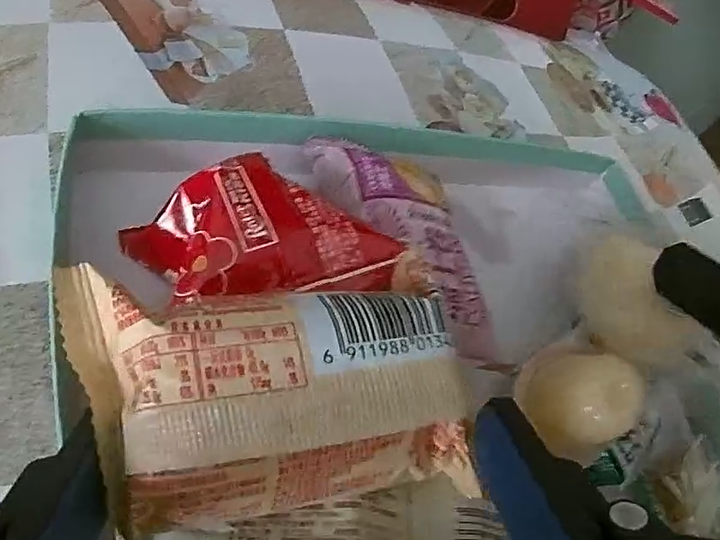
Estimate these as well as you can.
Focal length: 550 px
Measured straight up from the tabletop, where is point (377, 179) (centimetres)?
3.6cm
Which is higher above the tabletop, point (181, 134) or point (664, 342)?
point (664, 342)
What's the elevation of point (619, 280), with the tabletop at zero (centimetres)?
6.5cm
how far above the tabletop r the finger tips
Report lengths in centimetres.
4.7cm
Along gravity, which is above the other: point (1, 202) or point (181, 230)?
point (181, 230)
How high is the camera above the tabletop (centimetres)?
17.0cm
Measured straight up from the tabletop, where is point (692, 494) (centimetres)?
3.2cm
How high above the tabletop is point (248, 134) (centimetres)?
1.8cm
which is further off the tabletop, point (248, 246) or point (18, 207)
point (248, 246)
